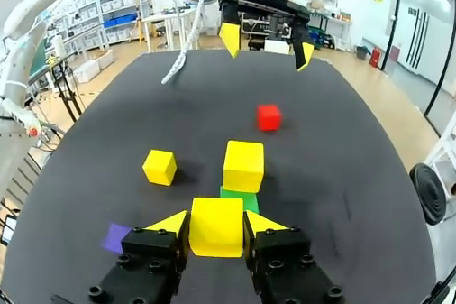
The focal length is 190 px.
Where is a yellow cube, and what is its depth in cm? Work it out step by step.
Location: (244, 155)
Edge pixels: (241, 192), (246, 141)
Span in pixels = √((246 - 241)² + (192 - 141)²) = 51 px
Actual span ≈ 4.1 cm
Distance = focal length × actual span / span in pixels = 190 × 4.1 / 51 = 15.3 cm
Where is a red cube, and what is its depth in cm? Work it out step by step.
Location: (268, 114)
Edge pixels: (269, 105), (269, 130)
Span in pixels = 130 - 105 = 25 px
Actual span ≈ 4.0 cm
Distance = focal length × actual span / span in pixels = 190 × 4.0 / 25 = 30.4 cm
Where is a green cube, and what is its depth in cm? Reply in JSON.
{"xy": [250, 199], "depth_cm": 15.1}
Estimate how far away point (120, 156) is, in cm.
25.9
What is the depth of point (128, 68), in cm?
50.5
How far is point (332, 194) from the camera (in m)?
0.214
